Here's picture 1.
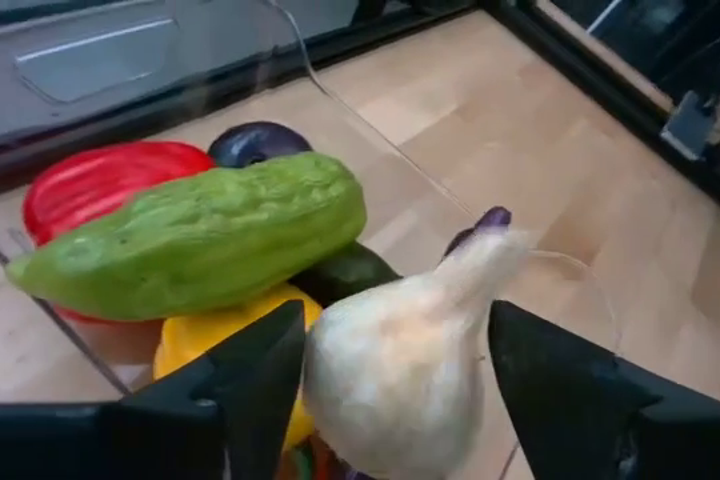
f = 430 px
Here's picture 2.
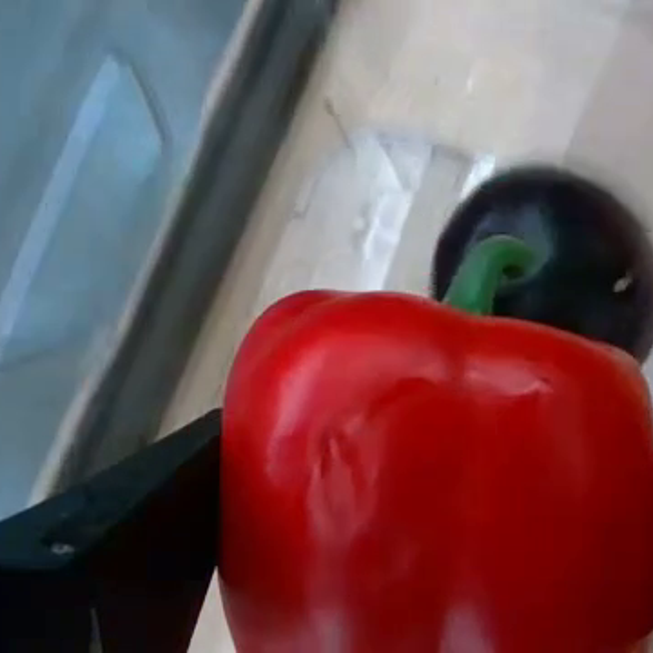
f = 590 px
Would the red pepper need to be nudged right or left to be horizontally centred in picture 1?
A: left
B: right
B
